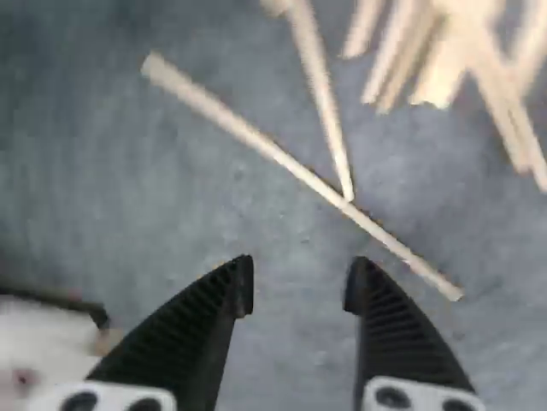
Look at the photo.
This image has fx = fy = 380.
Can you tell if the spot at [379, 353] is closer to the camera than the single chopstick near [291, 166]? Yes
Where along the depth axis is the spot at [75, 97], counting from the camera? Answer in a sentence. Seen from the camera, the spot at [75, 97] lies at a depth of 16.7 cm.
Along the viewing direction, how far away is the spot at [297, 187]? Answer in a sentence. The estimated depth of the spot at [297, 187] from the camera is 18.6 cm.
Let me know the depth of the spot at [119, 51]. Answer in a sentence. The distance between the lens and the spot at [119, 51] is 15.9 cm.
Depth reading at the spot at [9, 65]? Tell me briefly. The depth at the spot at [9, 65] is 16.2 cm.
Has the spot at [252, 80] got more than 30 cm of space between it and the camera? No
i need the depth for the spot at [346, 44]
Answer in a sentence. In camera coordinates, the spot at [346, 44] has a depth of 15.8 cm.
